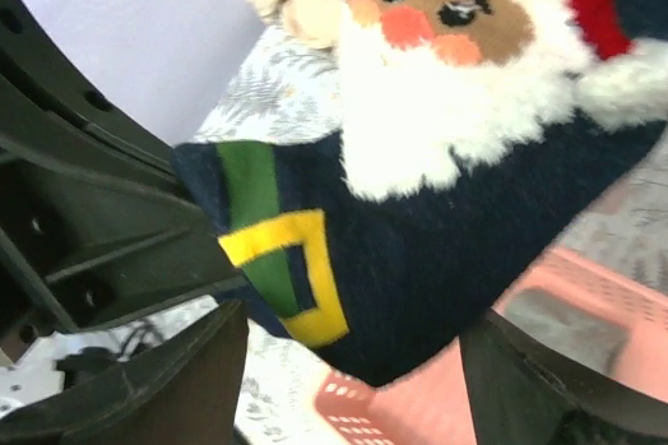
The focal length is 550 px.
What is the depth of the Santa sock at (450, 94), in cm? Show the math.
Physical span ≈ 6.4 cm
Endpoints: (343, 12), (590, 202)
Span in the image = √((590 - 343)² + (202 - 12)²) = 312 px
Distance = focal length × physical span / span in the image = 550 × 6.4 / 312 = 11.3 cm
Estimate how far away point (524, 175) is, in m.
0.11
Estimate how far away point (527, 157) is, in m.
0.10
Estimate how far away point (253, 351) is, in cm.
60.3
